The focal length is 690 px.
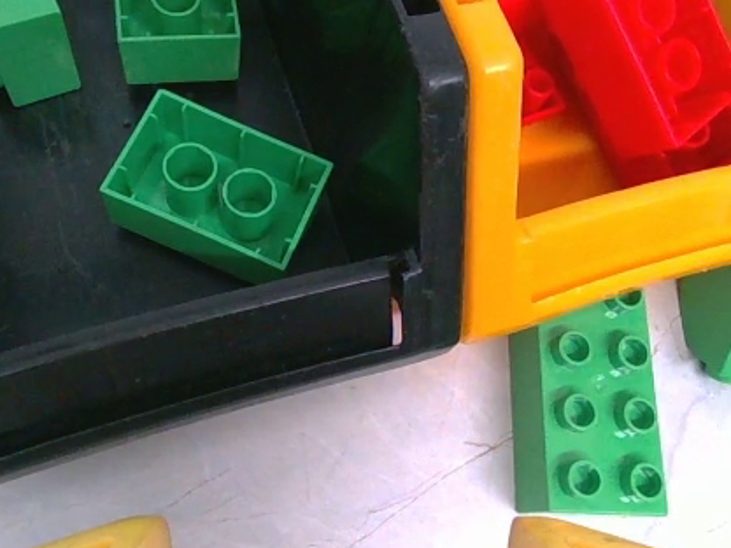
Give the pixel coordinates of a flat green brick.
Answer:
(589, 408)

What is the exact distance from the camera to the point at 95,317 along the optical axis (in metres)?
0.172

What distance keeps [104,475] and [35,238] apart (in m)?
0.064

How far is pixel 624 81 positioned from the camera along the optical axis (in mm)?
174

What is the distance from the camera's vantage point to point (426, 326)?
15.2cm

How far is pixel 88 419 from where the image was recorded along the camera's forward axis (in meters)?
0.134

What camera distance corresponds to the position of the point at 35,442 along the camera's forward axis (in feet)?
0.432

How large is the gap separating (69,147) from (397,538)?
0.136 metres

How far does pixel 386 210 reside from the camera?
0.510 feet

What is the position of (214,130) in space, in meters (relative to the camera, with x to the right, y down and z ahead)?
(-0.038, -0.036, 0.174)

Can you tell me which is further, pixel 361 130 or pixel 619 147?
pixel 619 147

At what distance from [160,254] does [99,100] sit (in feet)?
0.164

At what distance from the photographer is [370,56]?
14.2cm

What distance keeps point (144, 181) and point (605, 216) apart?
0.112 metres

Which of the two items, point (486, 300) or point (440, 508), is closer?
point (486, 300)

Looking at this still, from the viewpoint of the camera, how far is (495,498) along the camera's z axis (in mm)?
180

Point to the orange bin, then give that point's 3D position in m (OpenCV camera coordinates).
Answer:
(661, 216), at (0.071, -0.014, 0.167)

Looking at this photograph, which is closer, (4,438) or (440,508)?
(4,438)

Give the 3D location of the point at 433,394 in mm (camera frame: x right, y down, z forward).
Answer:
(18, 33, 186)
